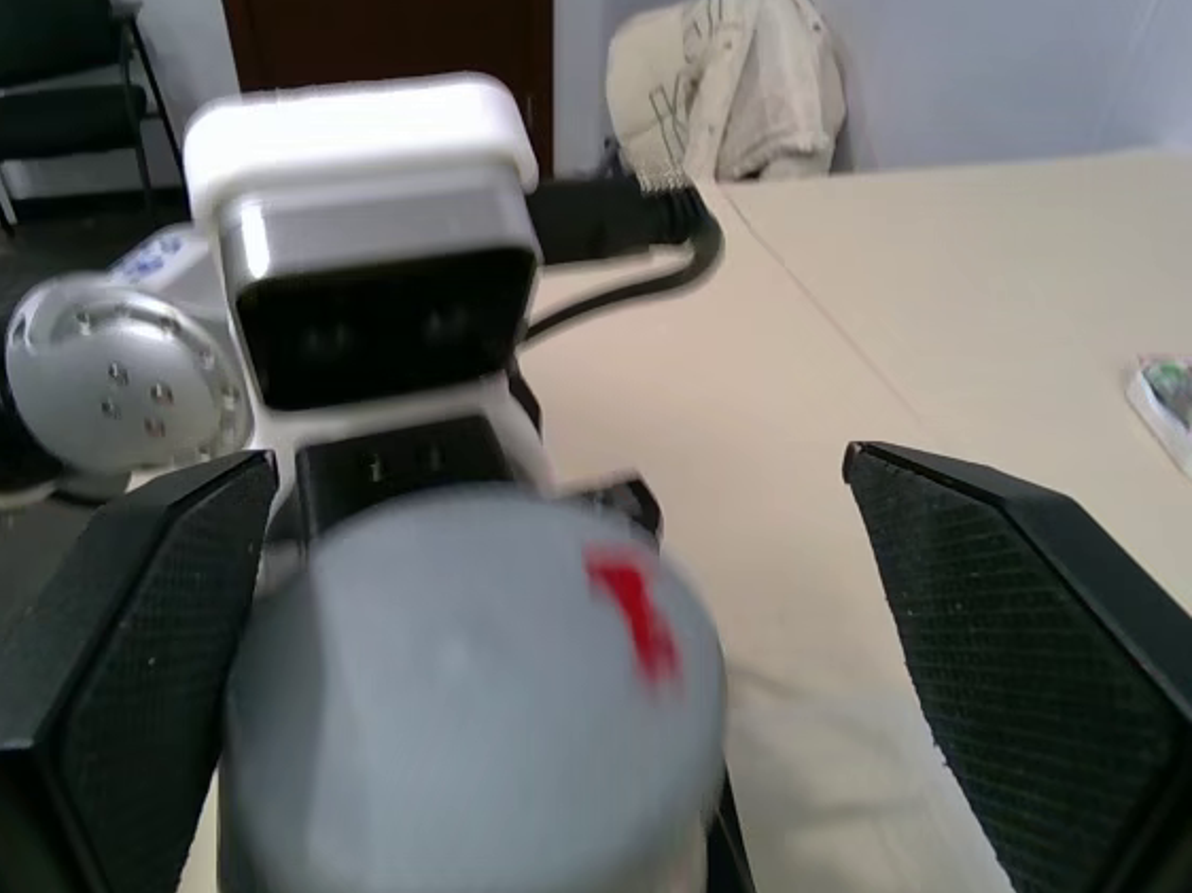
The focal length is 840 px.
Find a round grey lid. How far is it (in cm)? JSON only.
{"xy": [478, 705], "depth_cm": 7.2}
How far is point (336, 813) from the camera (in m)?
0.068
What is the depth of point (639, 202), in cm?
14.0
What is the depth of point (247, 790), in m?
0.073
